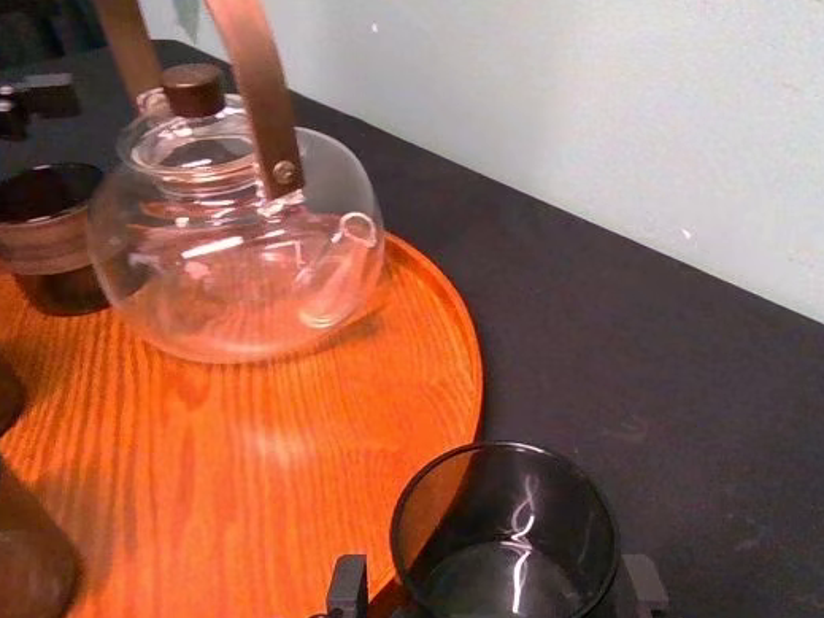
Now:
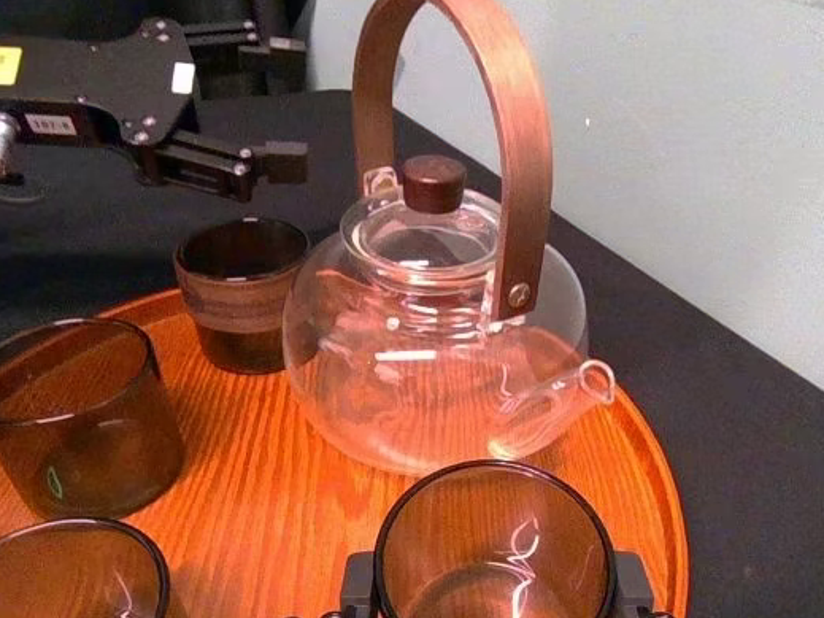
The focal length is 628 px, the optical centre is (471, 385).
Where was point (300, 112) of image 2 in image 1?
[99, 66]
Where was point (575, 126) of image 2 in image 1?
[365, 32]
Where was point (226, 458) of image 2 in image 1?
[68, 387]
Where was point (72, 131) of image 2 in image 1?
out of view
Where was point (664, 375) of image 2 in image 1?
[473, 244]
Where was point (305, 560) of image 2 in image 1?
[156, 450]
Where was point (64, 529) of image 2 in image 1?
out of view
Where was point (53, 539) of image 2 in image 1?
out of view
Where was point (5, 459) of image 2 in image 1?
out of view
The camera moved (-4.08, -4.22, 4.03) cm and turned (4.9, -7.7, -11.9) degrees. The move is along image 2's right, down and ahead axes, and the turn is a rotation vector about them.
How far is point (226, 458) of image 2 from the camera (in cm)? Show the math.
Same point in image 1: (68, 387)
Lens distortion: small
Without the rotation = (68, 387) rotated by (-4.9, 7.7, 11.9) degrees = (180, 370)
Parallax in y = 370 - 458 = -88 px
Pixels from centre = 370 - 385 = -15 px
Depth = (focal length * move down - pixels from centre * move ahead) / parallax = (628 * (-4.22) - (-15) * 4.03) / (-88) = (-2650.16 - (-60.45)) / (-88) = -2589.71 / (-88) = 29.4 cm
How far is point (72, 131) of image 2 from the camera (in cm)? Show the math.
Same point in image 1: out of view, so can't triangulate
Depth by eye ≈ 28.3 cm
